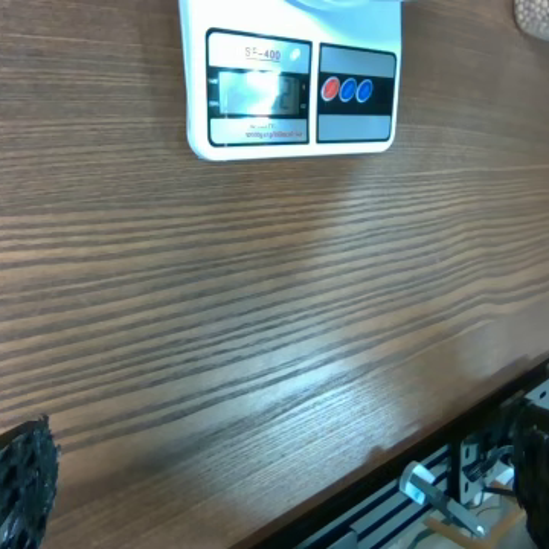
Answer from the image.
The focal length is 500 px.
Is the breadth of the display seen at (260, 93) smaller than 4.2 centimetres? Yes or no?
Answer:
Yes.
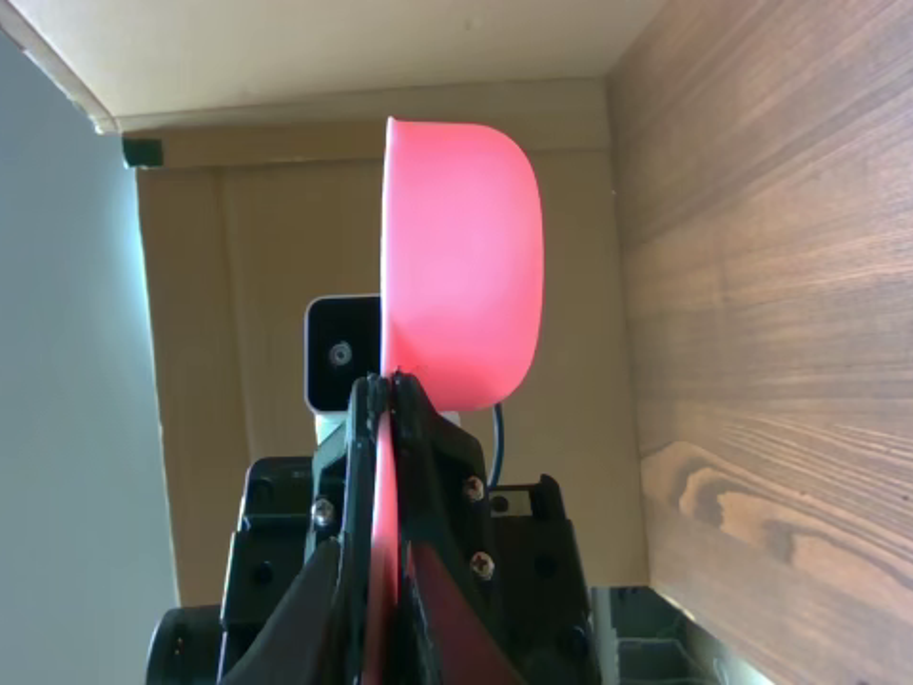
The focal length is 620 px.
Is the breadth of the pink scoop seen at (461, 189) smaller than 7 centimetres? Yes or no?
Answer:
Yes.
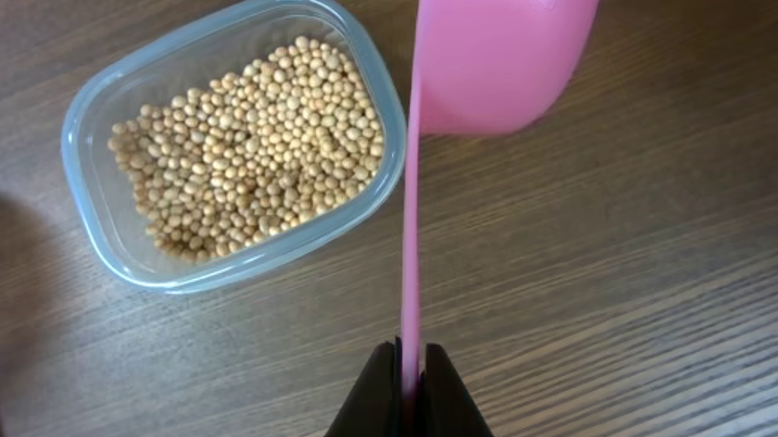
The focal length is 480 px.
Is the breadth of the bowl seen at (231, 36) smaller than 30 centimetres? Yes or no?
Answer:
Yes.
